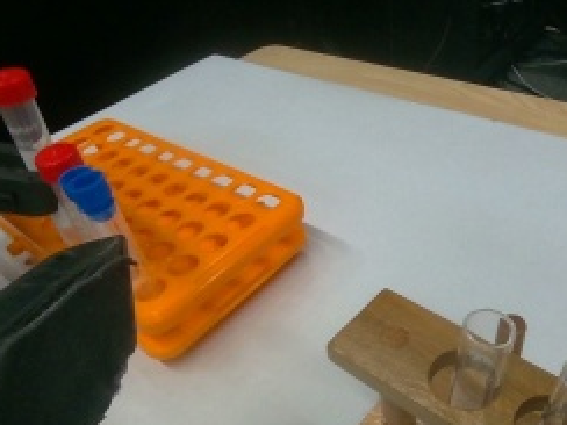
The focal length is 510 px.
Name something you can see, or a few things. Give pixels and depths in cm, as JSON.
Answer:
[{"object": "wooden rack", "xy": [440, 412], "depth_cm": 14.9}]

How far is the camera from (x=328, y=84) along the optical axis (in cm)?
55.2

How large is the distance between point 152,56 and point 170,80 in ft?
2.52

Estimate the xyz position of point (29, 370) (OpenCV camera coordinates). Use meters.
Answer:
(-0.030, 0.019, 0.062)

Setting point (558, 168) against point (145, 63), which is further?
point (145, 63)

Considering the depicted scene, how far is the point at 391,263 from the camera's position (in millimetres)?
322

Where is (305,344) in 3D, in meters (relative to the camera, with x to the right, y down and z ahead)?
(0.013, 0.075, 0.285)

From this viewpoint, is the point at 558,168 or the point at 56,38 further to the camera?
the point at 56,38

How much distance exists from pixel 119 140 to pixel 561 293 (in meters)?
0.35

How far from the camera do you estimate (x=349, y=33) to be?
164.7 cm

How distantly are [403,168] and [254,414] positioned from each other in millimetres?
231

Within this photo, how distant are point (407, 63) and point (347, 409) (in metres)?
1.53

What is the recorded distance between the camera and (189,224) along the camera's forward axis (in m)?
0.32

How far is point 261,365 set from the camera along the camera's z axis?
280mm

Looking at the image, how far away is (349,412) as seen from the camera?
246 millimetres

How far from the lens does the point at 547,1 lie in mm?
1857

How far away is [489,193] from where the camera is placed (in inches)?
14.05

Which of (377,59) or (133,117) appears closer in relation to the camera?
(133,117)
